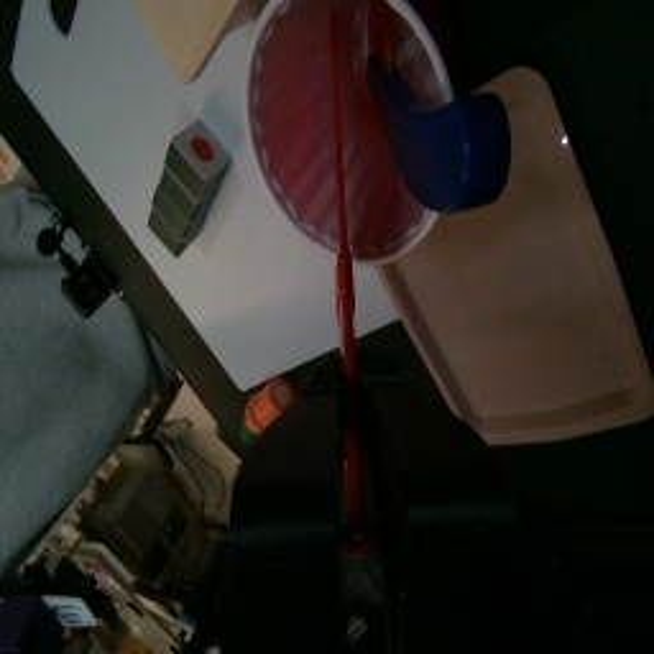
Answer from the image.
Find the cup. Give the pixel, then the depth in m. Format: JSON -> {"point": [287, 116], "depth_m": 0.21}
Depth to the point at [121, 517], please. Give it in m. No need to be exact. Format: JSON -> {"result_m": 2.35}
